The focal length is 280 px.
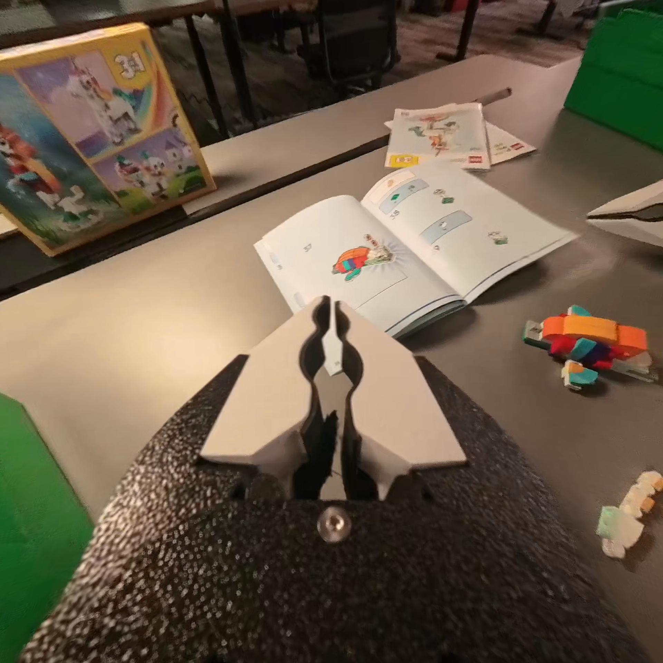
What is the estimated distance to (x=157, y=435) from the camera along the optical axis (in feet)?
0.227

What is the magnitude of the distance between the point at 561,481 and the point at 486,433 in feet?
0.474

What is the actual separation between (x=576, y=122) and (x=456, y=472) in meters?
0.567

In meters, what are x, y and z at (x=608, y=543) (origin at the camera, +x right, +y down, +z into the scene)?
(0.141, 0.108, 0.141)

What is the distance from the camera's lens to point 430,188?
0.302m

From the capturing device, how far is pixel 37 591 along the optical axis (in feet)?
0.368

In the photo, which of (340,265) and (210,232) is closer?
(340,265)

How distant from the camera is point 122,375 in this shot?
216mm

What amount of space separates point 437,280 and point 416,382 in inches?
6.95

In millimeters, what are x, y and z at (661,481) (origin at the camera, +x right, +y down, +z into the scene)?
(179, 81, 151)

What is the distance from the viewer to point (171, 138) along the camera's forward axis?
0.293m

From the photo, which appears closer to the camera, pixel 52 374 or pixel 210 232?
pixel 52 374

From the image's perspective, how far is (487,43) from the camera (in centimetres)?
300.2

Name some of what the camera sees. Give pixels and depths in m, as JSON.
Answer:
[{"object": "booklet", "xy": [412, 247], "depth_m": 0.270}, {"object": "green bin", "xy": [32, 502], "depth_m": 0.142}]

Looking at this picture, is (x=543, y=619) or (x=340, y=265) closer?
(x=543, y=619)

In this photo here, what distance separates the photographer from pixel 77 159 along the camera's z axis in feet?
0.855

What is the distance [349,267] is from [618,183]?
0.331m

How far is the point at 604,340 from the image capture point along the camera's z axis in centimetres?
17.9
